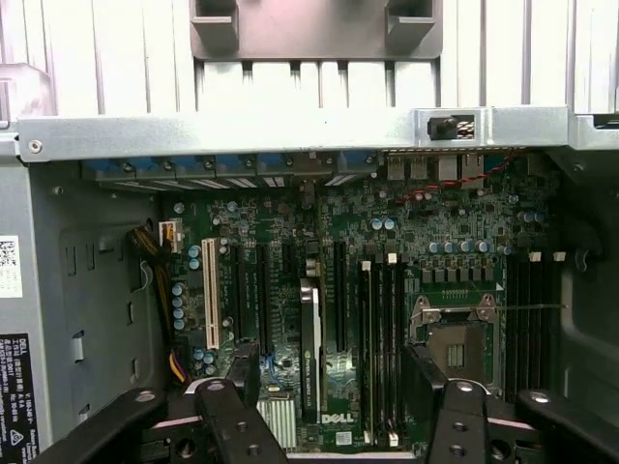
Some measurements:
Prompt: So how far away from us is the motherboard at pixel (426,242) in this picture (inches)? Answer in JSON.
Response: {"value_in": 12.2}

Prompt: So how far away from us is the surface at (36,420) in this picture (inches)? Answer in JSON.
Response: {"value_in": 6.3}

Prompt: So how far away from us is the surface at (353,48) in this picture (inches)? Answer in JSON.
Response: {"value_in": 12.4}

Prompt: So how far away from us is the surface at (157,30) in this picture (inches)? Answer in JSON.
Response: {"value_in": 12.2}

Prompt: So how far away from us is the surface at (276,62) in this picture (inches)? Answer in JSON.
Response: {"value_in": 12.5}

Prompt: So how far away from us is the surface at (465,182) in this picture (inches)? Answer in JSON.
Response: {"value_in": 11.0}

